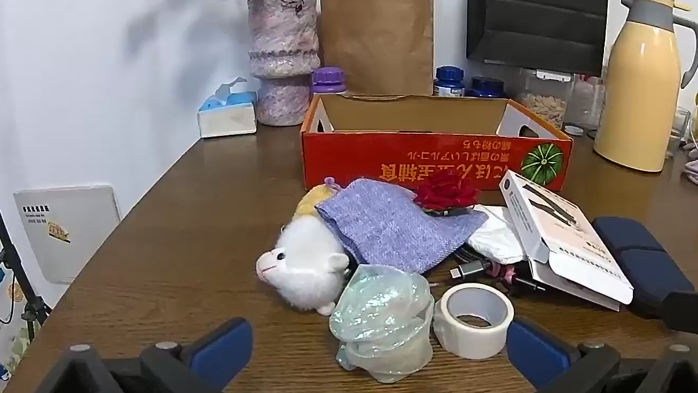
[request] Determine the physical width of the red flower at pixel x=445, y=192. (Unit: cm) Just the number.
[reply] 3.8
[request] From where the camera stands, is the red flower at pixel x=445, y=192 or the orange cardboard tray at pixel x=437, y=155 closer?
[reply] red flower
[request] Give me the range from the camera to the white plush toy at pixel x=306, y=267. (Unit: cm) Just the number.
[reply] 26.0
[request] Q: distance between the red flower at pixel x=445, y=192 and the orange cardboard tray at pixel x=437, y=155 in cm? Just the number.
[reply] 10.6
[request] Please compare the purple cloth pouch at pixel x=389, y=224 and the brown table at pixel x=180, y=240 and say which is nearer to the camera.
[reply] purple cloth pouch
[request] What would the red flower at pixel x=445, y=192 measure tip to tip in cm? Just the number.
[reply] 5.8
